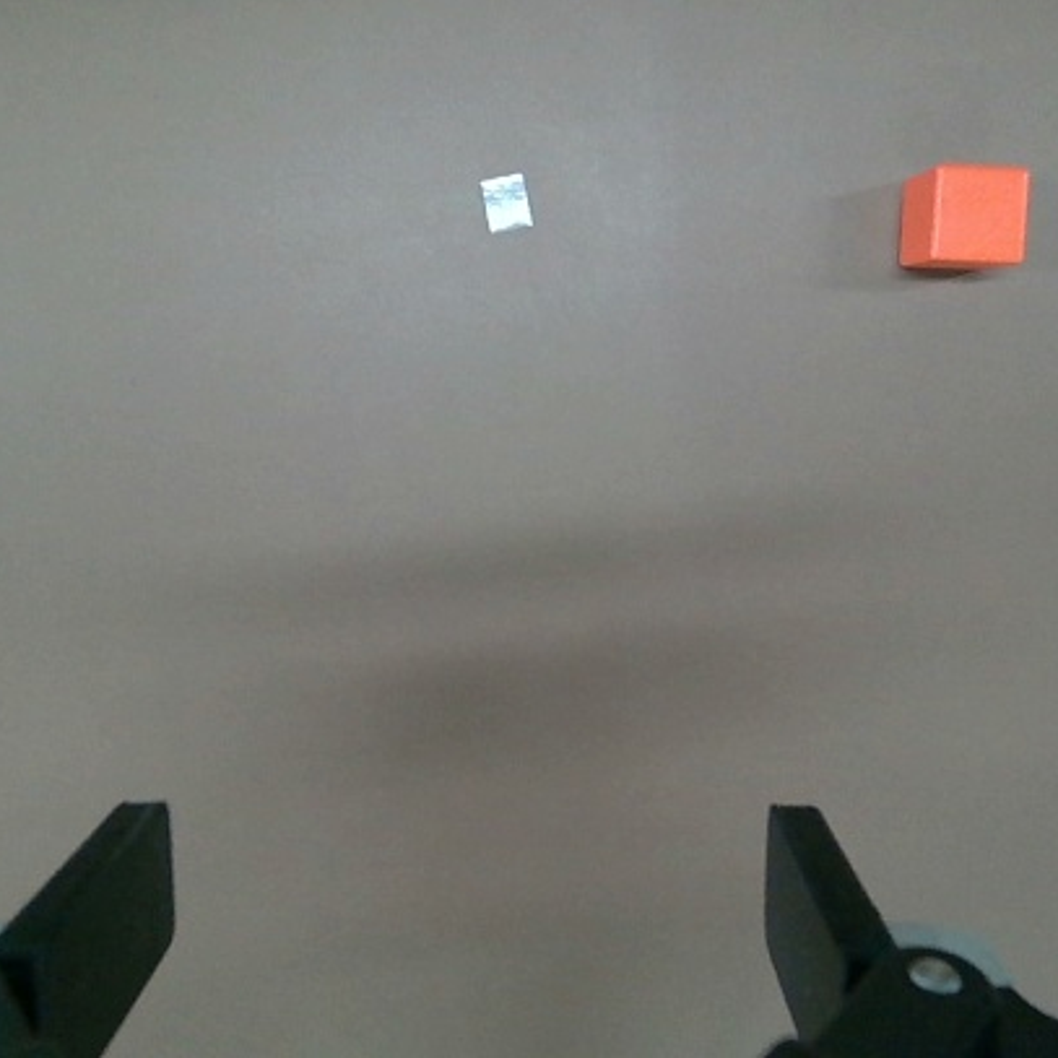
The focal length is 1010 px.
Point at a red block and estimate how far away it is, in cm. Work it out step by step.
Pixel: (963, 211)
Opposite edges: (902, 214), (1026, 220)
Size in the image = sqrt((1026 - 902)^2 + (220 - 214)^2) = 124 px
Actual size: about 6.3 cm
Distance = focal length * actual size / size in the image = 1010 * 6.3 / 124 = 51.3 cm
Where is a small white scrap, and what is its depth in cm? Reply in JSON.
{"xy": [503, 193], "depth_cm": 56.3}
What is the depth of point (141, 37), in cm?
55.3
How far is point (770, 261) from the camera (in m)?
0.57
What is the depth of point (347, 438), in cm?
57.7
